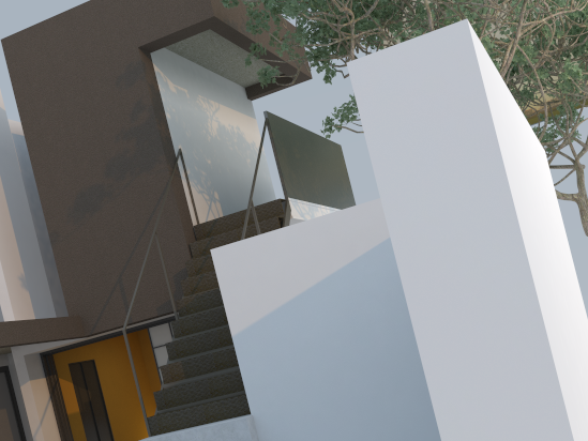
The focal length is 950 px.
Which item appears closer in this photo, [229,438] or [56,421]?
[229,438]

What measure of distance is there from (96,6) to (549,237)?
7471mm

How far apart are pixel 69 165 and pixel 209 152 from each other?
1.87 m

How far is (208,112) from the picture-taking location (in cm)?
1270

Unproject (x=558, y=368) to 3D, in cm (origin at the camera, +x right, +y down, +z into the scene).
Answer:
(103, 58, 369)

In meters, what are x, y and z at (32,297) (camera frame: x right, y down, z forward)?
(-3.48, 1.01, 12.42)

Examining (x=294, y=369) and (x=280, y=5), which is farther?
(x=280, y=5)

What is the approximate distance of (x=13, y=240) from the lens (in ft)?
40.7

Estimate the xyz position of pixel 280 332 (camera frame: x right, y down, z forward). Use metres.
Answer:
(-0.12, 0.97, 8.17)

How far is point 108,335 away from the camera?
38.9 ft

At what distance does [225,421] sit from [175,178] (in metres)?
3.69

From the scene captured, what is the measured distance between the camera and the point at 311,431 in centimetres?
803

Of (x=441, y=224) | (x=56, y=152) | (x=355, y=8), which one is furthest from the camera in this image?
(x=56, y=152)

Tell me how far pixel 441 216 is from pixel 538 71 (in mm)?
11620

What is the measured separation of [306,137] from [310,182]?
731 mm

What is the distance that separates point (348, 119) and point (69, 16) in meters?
3.51

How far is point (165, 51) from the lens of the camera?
39.0ft

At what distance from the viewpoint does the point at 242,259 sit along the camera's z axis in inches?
327

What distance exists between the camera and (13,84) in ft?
38.3

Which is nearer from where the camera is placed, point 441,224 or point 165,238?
point 441,224

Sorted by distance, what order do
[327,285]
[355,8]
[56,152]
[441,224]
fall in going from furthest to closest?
1. [56,152]
2. [355,8]
3. [327,285]
4. [441,224]

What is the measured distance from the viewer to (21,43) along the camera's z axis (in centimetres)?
1165

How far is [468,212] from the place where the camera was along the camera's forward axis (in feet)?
12.2
